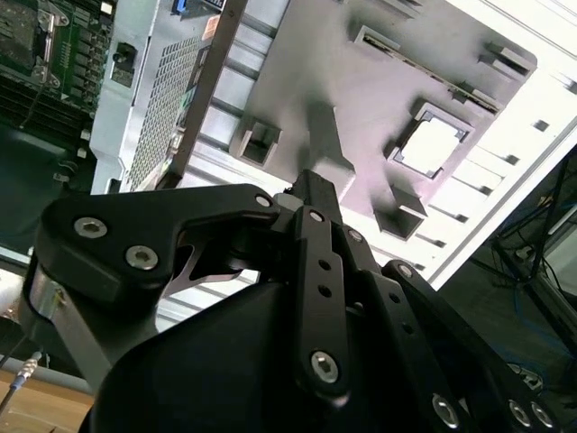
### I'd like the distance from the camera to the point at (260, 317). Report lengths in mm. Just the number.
79

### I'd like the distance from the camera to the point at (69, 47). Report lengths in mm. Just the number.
306

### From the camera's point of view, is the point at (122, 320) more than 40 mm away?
yes

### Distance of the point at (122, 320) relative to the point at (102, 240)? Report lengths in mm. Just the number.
17

